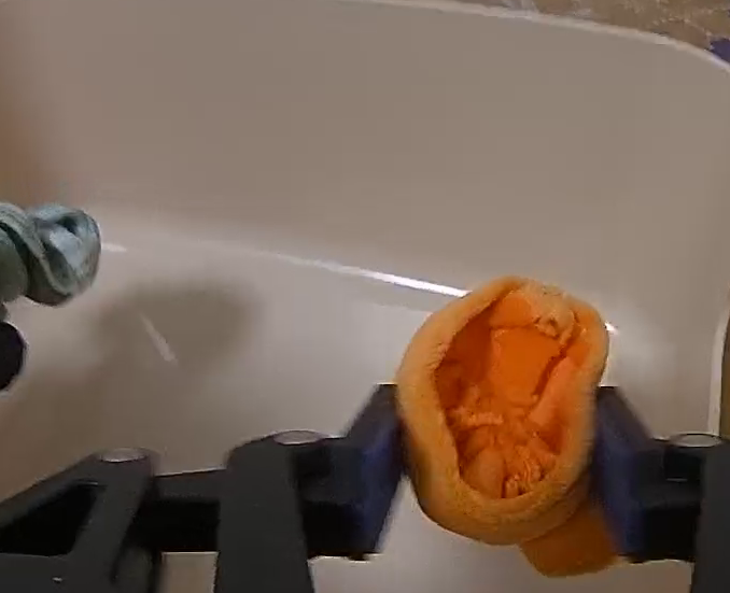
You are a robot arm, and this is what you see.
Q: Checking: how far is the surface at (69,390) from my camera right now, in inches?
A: 11.1 in.
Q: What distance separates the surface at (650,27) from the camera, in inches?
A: 16.8 in.
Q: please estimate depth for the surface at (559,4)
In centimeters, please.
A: 45.2 cm.
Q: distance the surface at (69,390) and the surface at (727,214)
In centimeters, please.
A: 23.0 cm.
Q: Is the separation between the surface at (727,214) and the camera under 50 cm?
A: Yes.
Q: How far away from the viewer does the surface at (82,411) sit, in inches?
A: 10.8 in.
